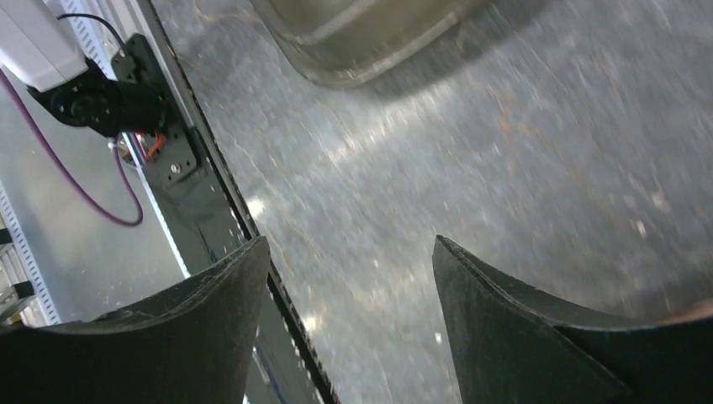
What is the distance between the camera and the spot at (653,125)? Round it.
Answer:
28 cm
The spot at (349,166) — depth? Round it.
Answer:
39 cm
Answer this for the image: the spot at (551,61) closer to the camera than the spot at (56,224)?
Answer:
Yes
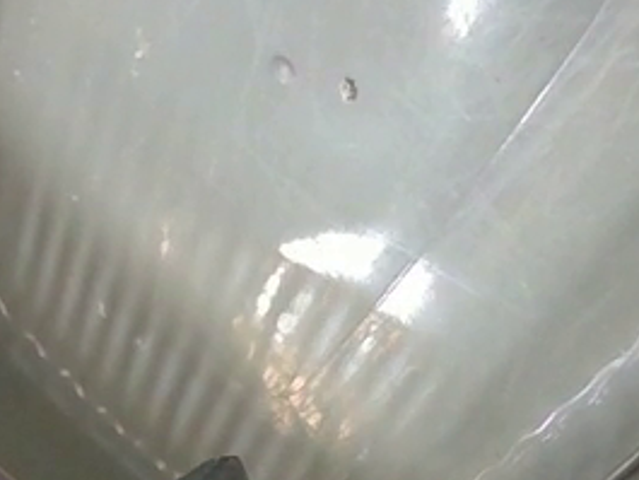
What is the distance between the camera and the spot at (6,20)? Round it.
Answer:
32 cm
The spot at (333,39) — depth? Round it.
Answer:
25 cm
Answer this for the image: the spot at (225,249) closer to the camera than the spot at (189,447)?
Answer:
Yes
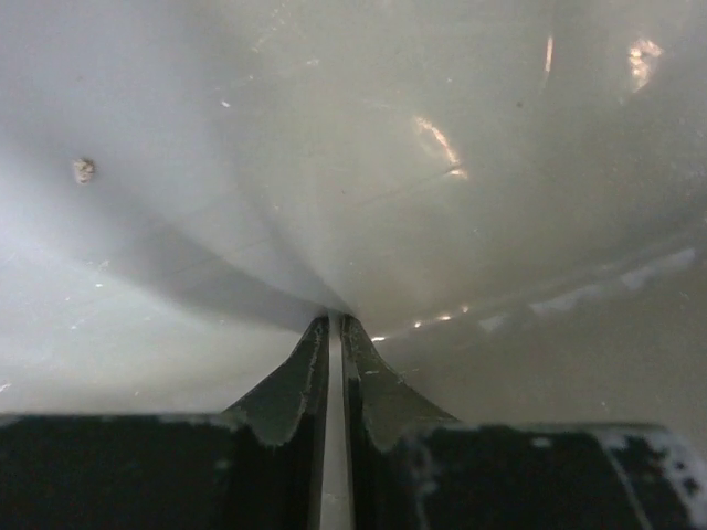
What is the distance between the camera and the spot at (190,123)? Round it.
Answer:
9 cm
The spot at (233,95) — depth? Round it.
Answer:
9 cm
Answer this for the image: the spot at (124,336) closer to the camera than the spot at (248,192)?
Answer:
No
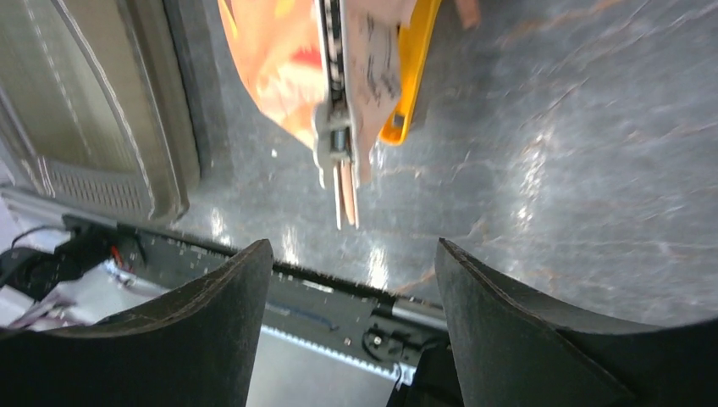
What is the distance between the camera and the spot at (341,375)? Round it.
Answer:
54 cm
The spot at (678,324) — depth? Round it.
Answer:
30 cm
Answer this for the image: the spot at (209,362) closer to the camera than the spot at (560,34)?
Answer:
Yes
